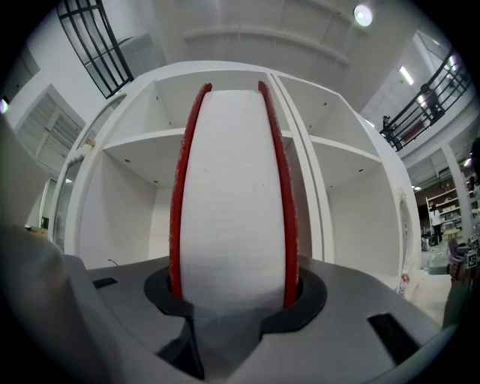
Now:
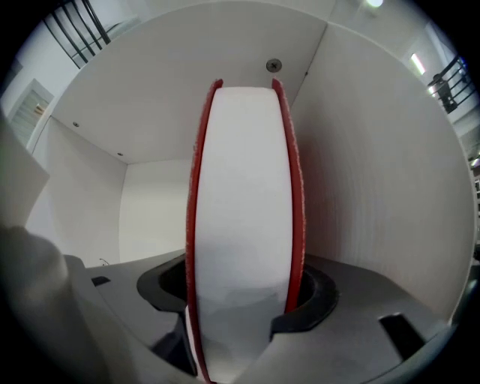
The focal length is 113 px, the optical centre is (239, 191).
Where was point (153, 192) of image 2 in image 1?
hidden
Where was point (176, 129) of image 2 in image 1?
hidden
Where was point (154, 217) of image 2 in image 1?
hidden
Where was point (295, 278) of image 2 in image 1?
on the gripper
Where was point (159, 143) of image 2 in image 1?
hidden
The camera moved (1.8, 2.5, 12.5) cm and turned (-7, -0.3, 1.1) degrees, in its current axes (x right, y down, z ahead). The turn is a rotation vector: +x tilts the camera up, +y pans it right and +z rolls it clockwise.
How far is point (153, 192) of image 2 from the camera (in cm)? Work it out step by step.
In image 1: hidden, so can't triangulate
Depth ≈ 23.2 cm
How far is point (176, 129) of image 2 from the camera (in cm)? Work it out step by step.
In image 1: hidden, so can't triangulate
Depth ≈ 15.4 cm
